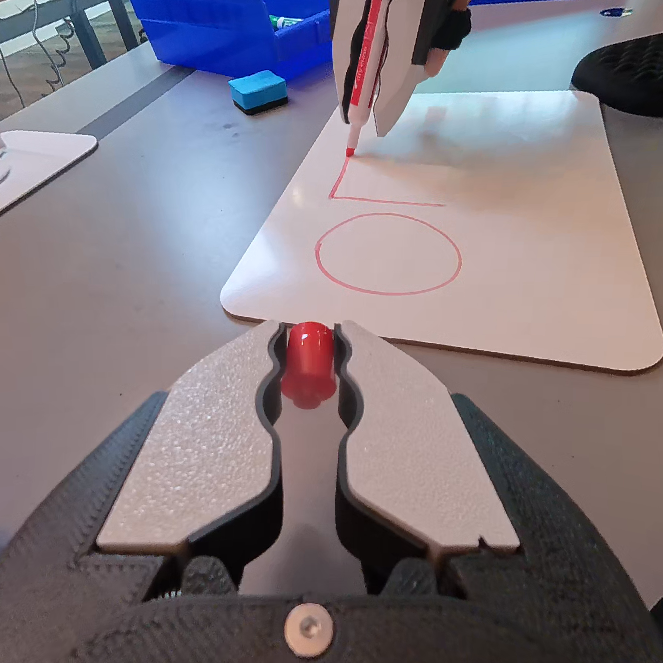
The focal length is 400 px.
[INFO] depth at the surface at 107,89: 552 mm
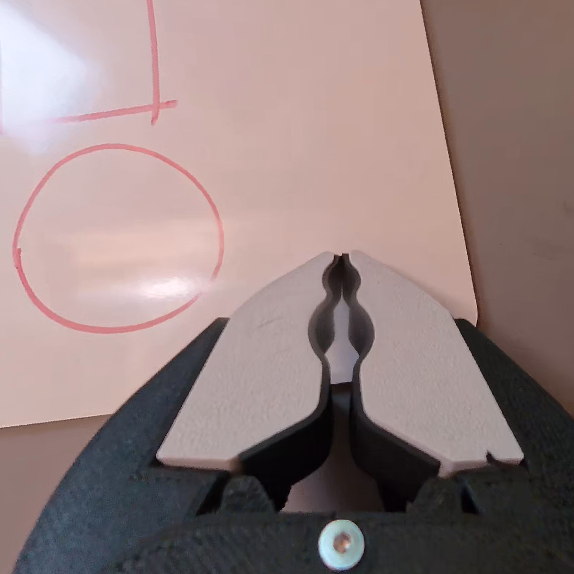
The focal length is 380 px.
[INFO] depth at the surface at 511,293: 131 mm
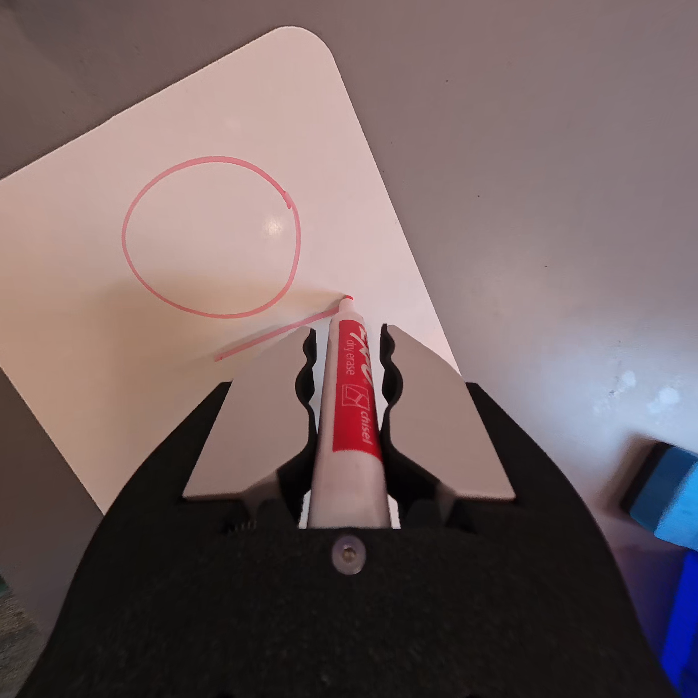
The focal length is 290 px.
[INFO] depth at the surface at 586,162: 149 mm
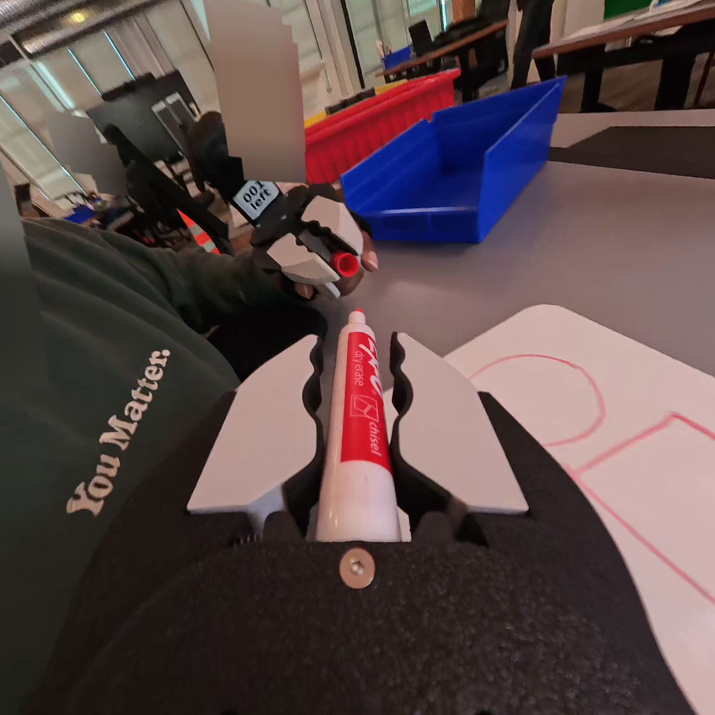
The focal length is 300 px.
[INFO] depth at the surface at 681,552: 139 mm
